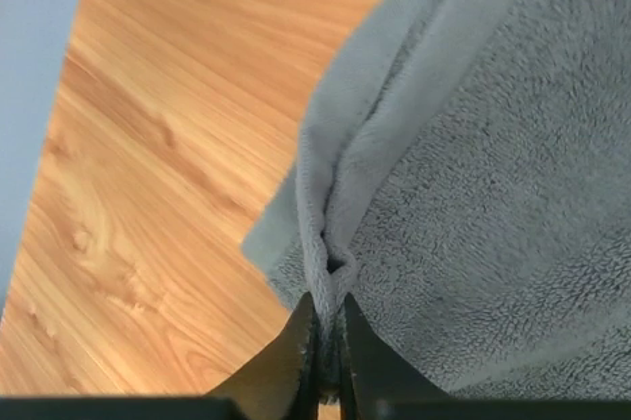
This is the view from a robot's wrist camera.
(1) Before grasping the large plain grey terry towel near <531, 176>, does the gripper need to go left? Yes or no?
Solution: no
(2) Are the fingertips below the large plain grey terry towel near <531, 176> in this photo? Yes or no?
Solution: yes
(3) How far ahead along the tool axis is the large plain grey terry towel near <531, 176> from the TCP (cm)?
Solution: roughly 3.9 cm
